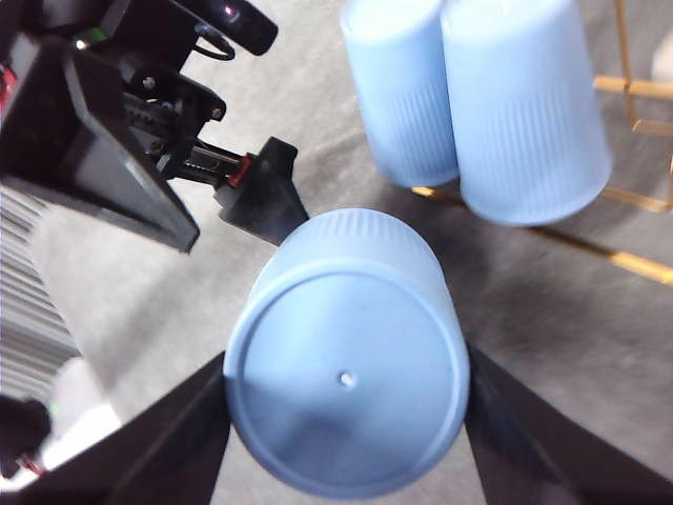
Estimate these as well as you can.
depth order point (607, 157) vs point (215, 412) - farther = Point (607, 157).
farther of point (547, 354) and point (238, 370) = Point (547, 354).
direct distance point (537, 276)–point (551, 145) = 9.3 cm.
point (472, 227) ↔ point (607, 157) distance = 9.8 cm.
